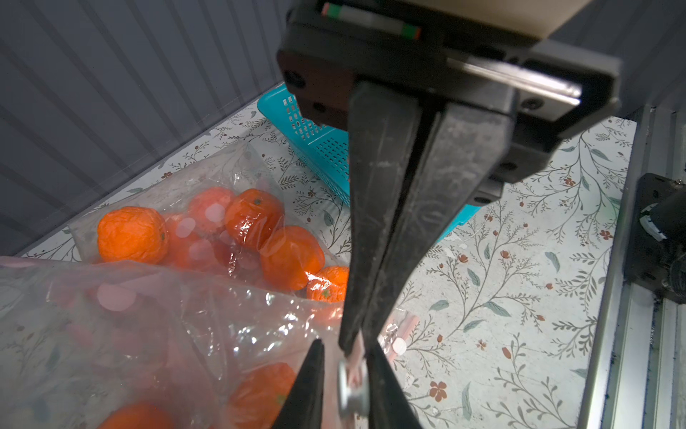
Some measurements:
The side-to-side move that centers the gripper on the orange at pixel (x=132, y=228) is 8 in to the left.
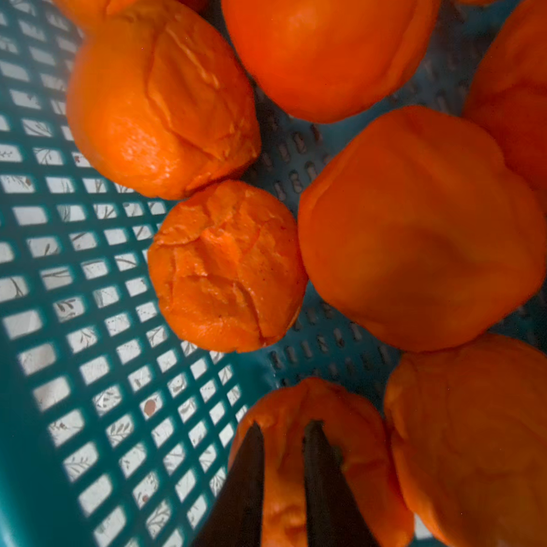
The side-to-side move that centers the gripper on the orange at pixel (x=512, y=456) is 2 in to the right.
